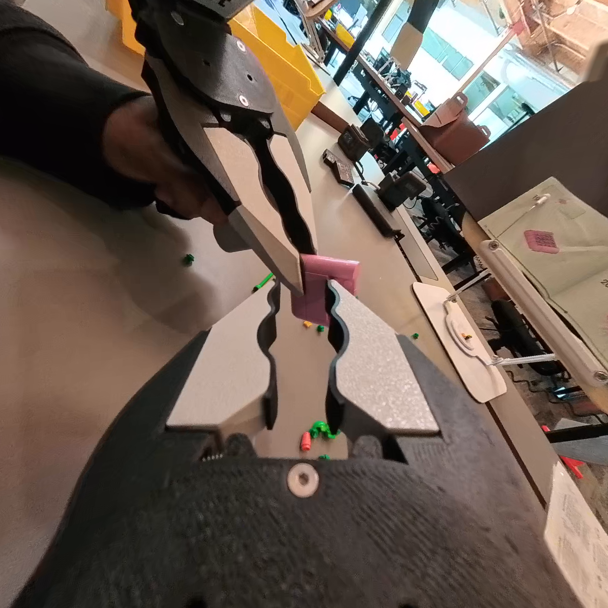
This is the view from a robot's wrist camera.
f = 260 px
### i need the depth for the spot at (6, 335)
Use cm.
13.5 cm

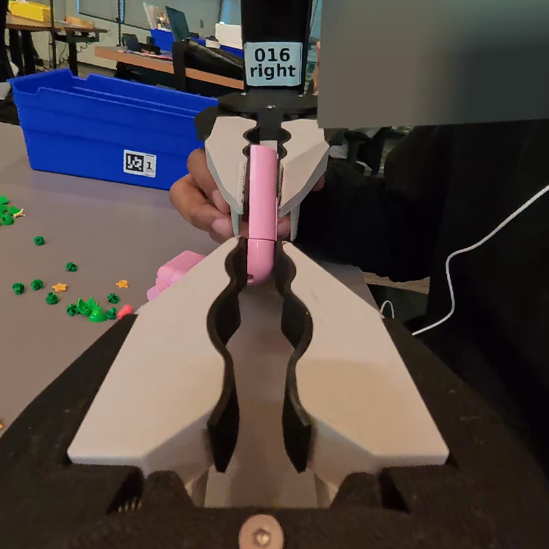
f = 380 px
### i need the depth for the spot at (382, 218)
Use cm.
42.2 cm

